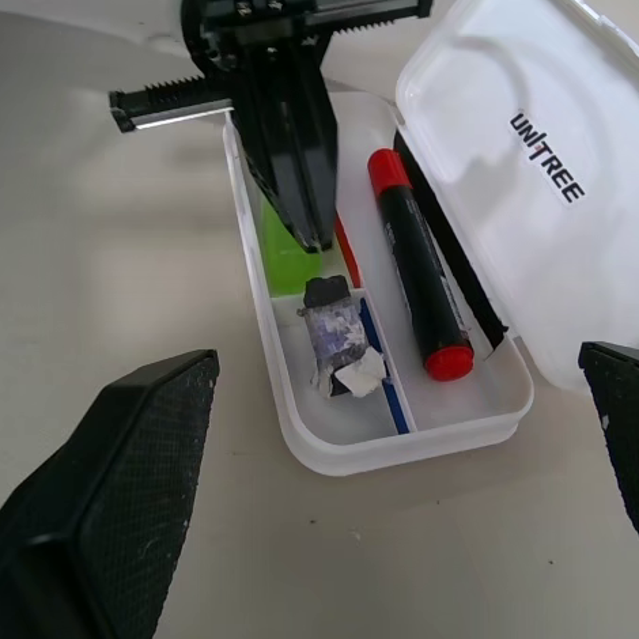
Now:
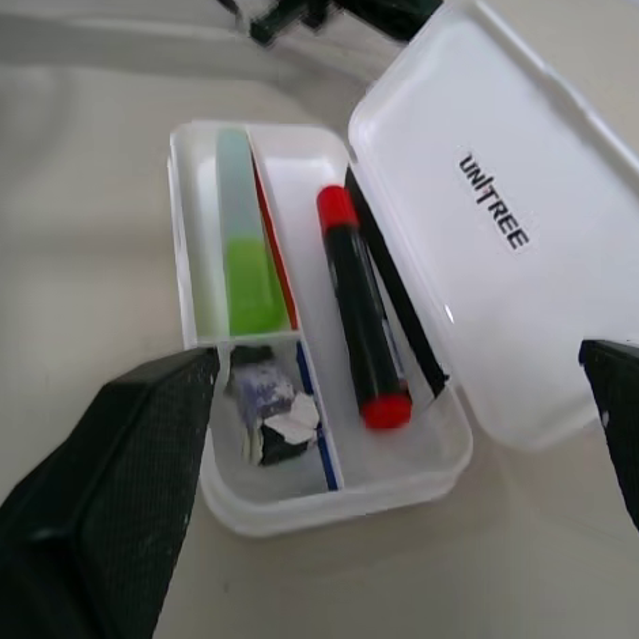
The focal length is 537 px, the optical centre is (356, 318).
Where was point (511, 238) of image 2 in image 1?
[566, 192]
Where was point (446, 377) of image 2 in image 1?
[505, 328]
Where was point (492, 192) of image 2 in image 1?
[546, 148]
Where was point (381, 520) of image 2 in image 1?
[449, 461]
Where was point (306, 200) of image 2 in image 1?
[358, 164]
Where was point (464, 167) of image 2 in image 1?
[515, 125]
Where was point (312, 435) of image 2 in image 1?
[377, 386]
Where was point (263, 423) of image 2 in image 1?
[333, 373]
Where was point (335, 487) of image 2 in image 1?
[404, 431]
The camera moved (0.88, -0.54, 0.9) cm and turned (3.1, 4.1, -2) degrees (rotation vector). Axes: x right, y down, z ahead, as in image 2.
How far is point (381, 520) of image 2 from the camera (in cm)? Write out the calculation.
Same point in image 1: (449, 461)
Lens distortion: small
Without the rotation = (449, 461) rotated by (-3.1, -4.1, 2) degrees = (405, 494)
Disparity in y = 494 - 520 = -26 px
Pixels from centre = 494 - 318 = 176 px
Depth = (focal length * move down - pixels from centre * move ahead) / disparity = (537 * (-0.54) - 176 * 0.9) / (-26) = (-289.98 - 158.4) / (-26) = -448.38 / (-26) = 17.2 cm
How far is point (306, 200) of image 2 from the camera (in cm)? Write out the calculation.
Same point in image 1: (358, 164)
Lens distortion: small
Without the rotation = (358, 164) rotated by (-3.1, -4.1, 2) degrees = (325, 194)
Disparity in x = 325 - 306 = 19 px
Pixels from centre = 325 - 356 = -31 px
Depth = (focal length * move right - pixels from centre * move ahead) / disparity = (537 * 0.88 - (-31) * 0.9) / 19 = (472.56 - (-27.9)) / 19 = 500.46 / 19 = 26.3 cm
